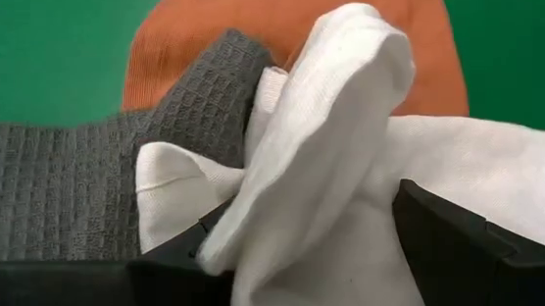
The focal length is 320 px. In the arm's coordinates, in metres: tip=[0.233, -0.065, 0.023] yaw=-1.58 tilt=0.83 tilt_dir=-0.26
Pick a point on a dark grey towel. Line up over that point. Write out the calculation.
Dark grey towel: pixel (71, 188)
Going straight down, the gripper lands at: (311, 212)
Gap right in the image ≈ -0.086 m
Gap up in the image ≈ 0.001 m
Image right, in the arm's axes = (cos(yaw), sin(yaw)) = (cos(-1.58), sin(-1.58)) = (-0.009, -1.000)
Image up, in the arm's axes = (-sin(yaw), cos(yaw)) = (1.000, -0.009)
Move = gap right × image right + gap up × image up = -0.086 × (-0.009, -1.000) + 0.001 × (1.000, -0.009) = (0.002, 0.086) m
Target = tip + move = (0.233, -0.065) + (0.002, 0.086) = (0.235, 0.021) m
Length of the move = √(0.002² + 0.086²) = 0.086 m
Lined up already (within 0.02 m)? 0.086 ≥ 0.02, so no
